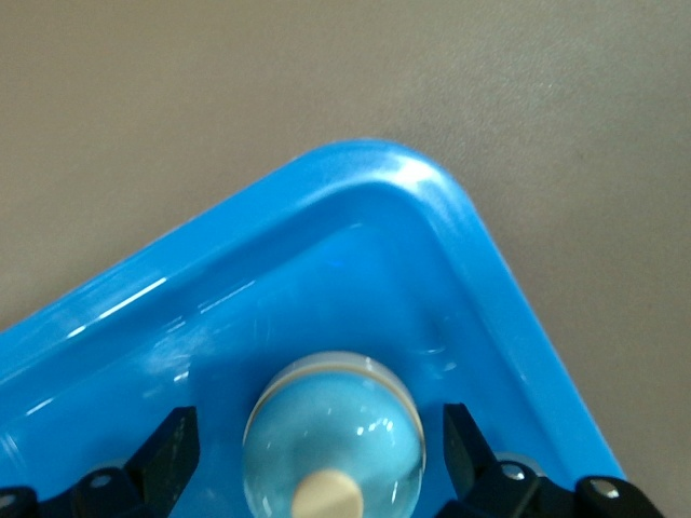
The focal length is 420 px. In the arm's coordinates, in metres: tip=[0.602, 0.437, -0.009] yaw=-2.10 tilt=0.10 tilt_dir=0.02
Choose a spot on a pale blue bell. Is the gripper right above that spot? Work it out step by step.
Pale blue bell: pixel (332, 432)
Spot straight below the gripper: (320, 412)
Offset right in the image ≈ 0.008 m
Offset up in the image ≈ 0.012 m, ignoring height (the point only appears below the landing spot because of the viewpoint)
Image right, in the arm's axes = (cos(yaw), sin(yaw)) = (cos(-2.10), sin(-2.10)) = (-0.505, -0.863)
Image up, in the arm's axes = (-sin(yaw), cos(yaw)) = (0.863, -0.505)
Move = offset right × image right + offset up × image up = 0.008 × (-0.505, -0.863) + 0.012 × (0.863, -0.505) = (0.006, -0.013) m
Target = tip + move = (0.602, 0.437) + (0.006, -0.013) = (0.608, 0.424) m
Distance to move = √(0.006² + (-0.013)²) = 0.014 m
Lined up (within 0.02 m)? 0.014 < 0.02, so yes
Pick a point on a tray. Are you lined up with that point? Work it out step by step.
Tray: pixel (454, 216)
Spot straight below the gripper: (320, 412)
Offset right in the image ≈ 0.044 m
Offset up in the image ≈ 0.073 m
Image right, in the arm's axes = (cos(yaw), sin(yaw)) = (cos(-2.10), sin(-2.10)) = (-0.505, -0.863)
Image up, in the arm's axes = (-sin(yaw), cos(yaw)) = (0.863, -0.505)
Move = offset right × image right + offset up × image up = 0.044 × (-0.505, -0.863) + 0.073 × (0.863, -0.505) = (0.041, -0.075) m
Target = tip + move = (0.602, 0.437) + (0.041, -0.075) = (0.643, 0.362) m
Distance to move = √(0.041² + (-0.075)²) = 0.085 m
Lined up (within 0.02 m)? 0.085 ≥ 0.02, so no
